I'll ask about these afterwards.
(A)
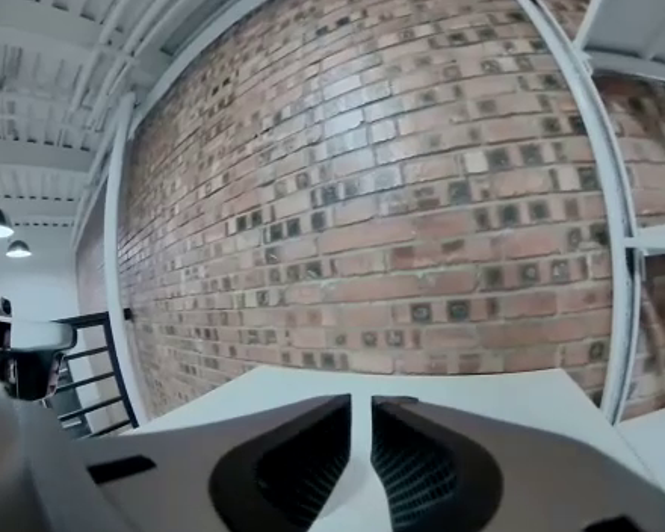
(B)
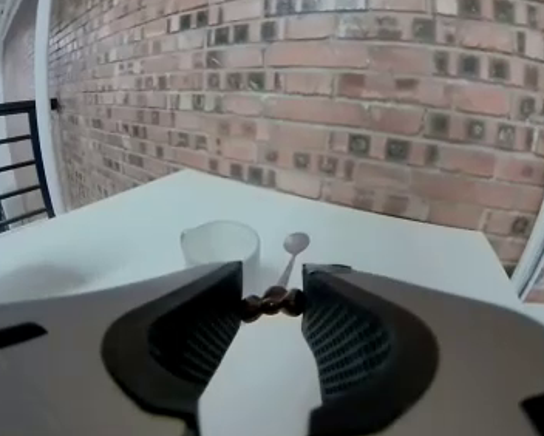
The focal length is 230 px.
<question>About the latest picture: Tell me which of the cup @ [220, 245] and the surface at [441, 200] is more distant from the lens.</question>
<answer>the surface at [441, 200]</answer>
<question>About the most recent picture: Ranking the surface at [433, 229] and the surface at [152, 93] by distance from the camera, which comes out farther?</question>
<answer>the surface at [152, 93]</answer>
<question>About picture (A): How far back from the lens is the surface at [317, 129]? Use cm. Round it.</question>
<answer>60 centimeters</answer>
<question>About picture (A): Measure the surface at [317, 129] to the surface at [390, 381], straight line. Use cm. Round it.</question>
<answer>68 centimeters</answer>
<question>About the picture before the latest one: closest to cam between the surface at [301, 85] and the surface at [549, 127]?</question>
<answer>the surface at [549, 127]</answer>
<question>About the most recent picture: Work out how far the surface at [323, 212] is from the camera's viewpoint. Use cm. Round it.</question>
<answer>52 centimeters</answer>
